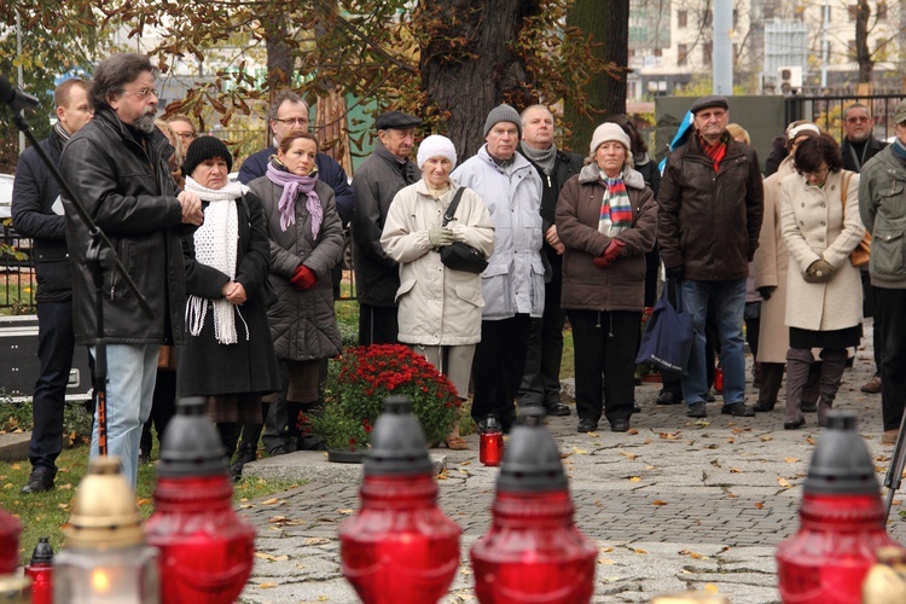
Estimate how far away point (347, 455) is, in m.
12.999
